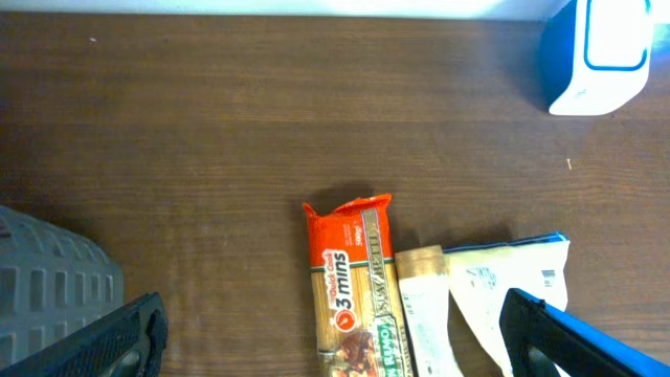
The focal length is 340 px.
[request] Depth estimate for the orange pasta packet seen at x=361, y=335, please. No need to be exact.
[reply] 12 inches from the camera.
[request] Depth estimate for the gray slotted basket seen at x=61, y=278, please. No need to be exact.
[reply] 9 inches from the camera.
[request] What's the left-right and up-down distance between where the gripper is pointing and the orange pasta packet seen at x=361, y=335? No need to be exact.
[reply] The move is 1 inch right and 7 inches down.
